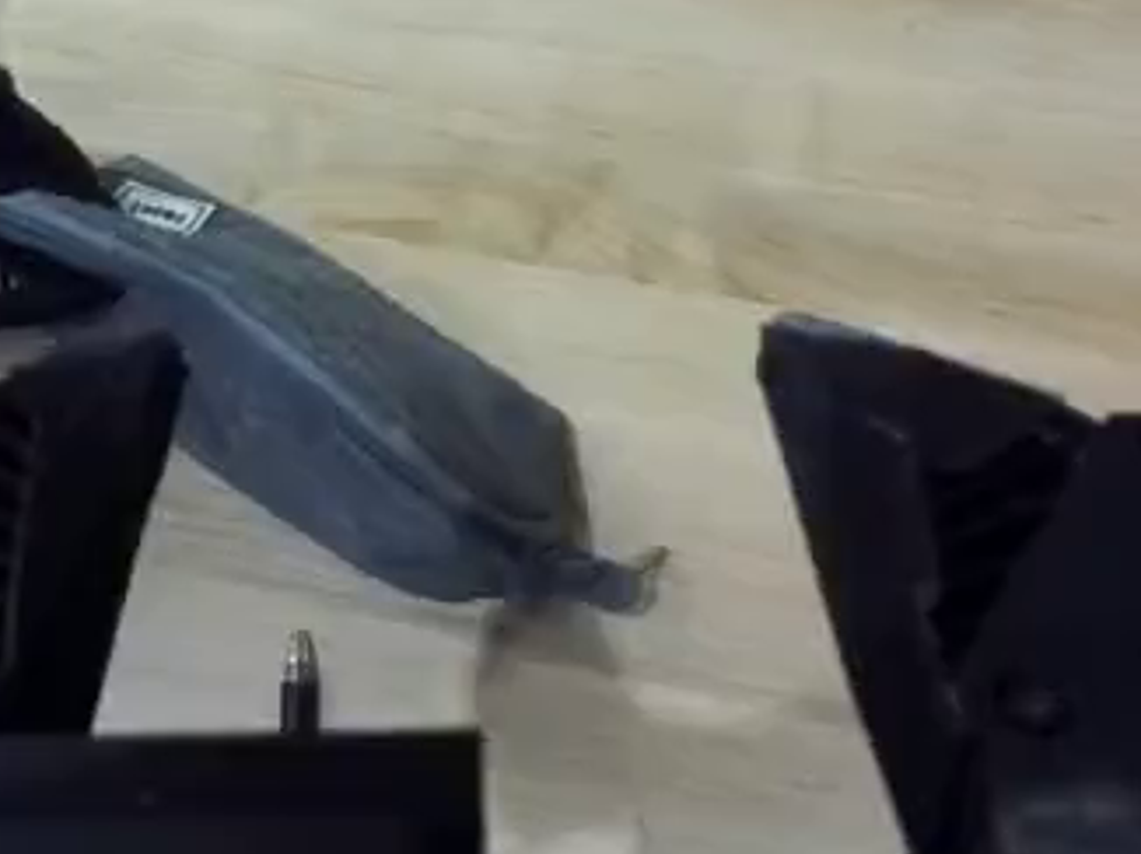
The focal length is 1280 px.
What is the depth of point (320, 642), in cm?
44.4
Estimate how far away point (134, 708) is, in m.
0.445
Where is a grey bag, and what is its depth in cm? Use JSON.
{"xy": [358, 421], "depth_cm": 37.2}
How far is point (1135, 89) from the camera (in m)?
0.467
